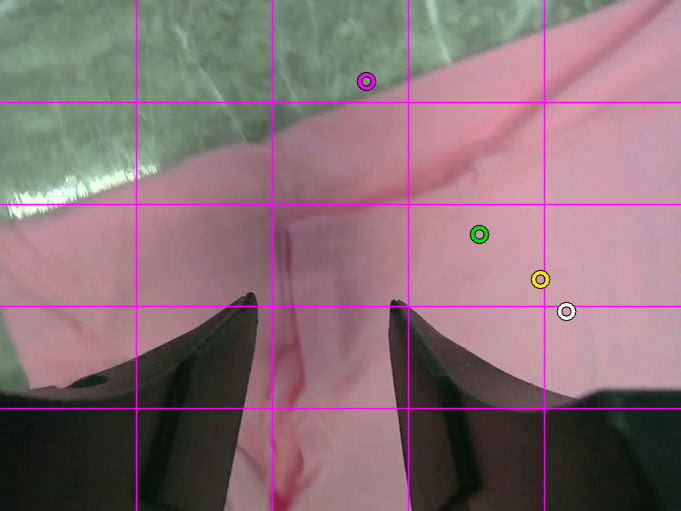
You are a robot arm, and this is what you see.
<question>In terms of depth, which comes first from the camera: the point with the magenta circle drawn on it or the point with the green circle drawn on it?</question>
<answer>the point with the magenta circle drawn on it</answer>
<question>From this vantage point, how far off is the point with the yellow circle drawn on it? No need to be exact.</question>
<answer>approx. 279 mm</answer>
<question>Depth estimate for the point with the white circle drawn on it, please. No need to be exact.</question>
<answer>approx. 292 mm</answer>
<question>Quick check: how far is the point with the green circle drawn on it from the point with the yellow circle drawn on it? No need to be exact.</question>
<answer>approx. 61 mm</answer>
